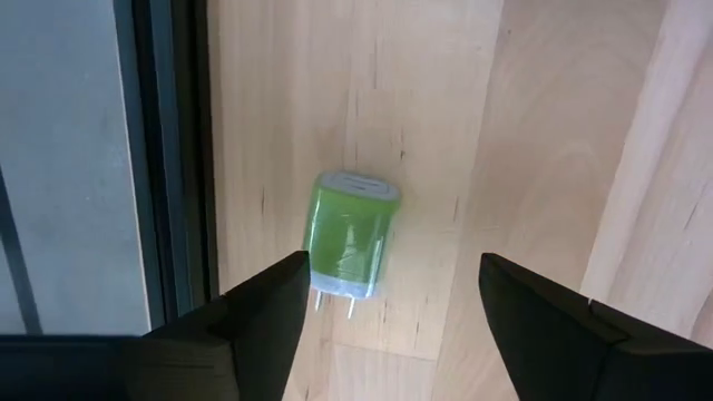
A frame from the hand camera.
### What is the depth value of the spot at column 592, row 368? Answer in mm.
61 mm or so.

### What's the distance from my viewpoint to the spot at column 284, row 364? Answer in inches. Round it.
The camera is 3 in from the spot at column 284, row 364.

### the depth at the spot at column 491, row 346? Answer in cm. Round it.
I'd say 14 cm.

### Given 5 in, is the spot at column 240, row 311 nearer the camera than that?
Yes.

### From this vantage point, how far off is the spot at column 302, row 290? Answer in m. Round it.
About 0.10 m.

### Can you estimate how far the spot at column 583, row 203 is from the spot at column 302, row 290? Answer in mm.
Around 99 mm, point to point.

